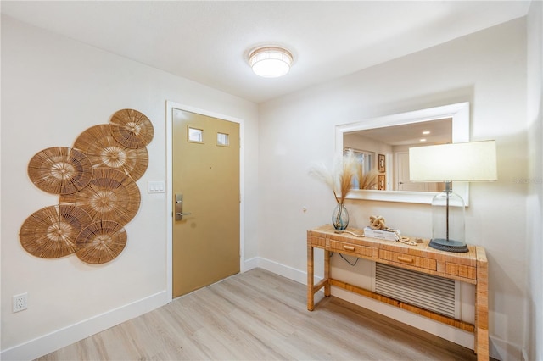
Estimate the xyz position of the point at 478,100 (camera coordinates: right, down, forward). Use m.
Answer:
(1.59, -0.62, 1.75)

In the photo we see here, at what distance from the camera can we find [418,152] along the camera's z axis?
5.77ft

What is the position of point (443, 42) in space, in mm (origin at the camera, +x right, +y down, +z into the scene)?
(1432, -1149, 1902)

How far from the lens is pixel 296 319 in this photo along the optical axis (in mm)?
2141

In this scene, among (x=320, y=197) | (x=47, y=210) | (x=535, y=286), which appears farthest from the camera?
(x=320, y=197)

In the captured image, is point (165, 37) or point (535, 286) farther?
point (165, 37)

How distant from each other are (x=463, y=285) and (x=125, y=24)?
328cm

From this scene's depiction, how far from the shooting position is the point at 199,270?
8.91 feet

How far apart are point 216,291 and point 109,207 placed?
1.47 meters

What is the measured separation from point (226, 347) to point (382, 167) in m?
2.07

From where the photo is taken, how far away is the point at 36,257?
171cm

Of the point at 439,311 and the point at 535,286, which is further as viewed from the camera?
the point at 439,311

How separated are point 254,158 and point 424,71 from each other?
2205 mm

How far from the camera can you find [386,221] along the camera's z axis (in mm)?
2201

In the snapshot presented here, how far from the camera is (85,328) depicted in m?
1.90

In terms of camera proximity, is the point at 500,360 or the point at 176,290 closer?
the point at 500,360

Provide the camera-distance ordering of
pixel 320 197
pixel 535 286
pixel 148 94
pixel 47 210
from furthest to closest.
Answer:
pixel 320 197, pixel 148 94, pixel 47 210, pixel 535 286

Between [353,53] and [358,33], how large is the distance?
29cm

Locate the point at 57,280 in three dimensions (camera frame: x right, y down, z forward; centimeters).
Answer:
(-169, 79, 180)

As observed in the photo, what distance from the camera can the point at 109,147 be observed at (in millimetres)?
2023

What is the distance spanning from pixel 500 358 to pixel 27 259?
353cm

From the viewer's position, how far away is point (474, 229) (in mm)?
1784

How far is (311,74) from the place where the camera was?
2469 mm
